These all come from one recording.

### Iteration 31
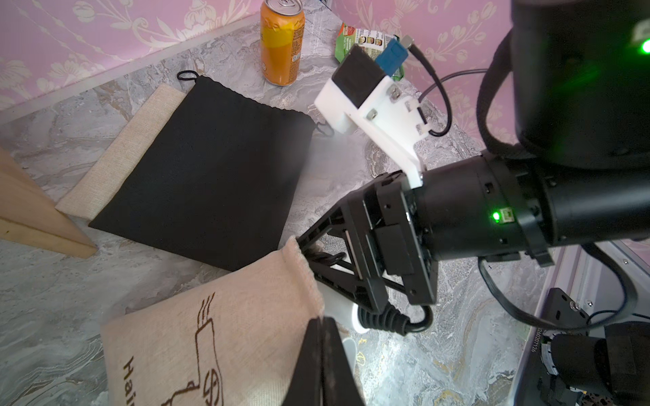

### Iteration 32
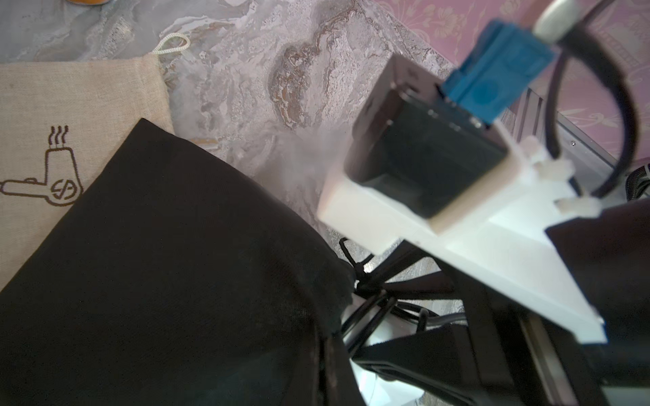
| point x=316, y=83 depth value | 30.0 cm. |
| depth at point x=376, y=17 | 34.8 cm. |
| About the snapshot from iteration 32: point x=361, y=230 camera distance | 6.5 cm. |
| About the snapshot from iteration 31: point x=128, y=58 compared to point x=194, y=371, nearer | Point x=194, y=371. |
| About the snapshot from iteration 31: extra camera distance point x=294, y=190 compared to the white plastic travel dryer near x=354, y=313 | 14.4 cm. |
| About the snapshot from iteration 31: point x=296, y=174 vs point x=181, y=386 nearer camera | Point x=181, y=386. |
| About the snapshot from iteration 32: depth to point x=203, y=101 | 25.6 cm. |
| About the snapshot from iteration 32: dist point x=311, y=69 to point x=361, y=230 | 29.2 cm. |
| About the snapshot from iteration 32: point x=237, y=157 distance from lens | 25.6 cm. |
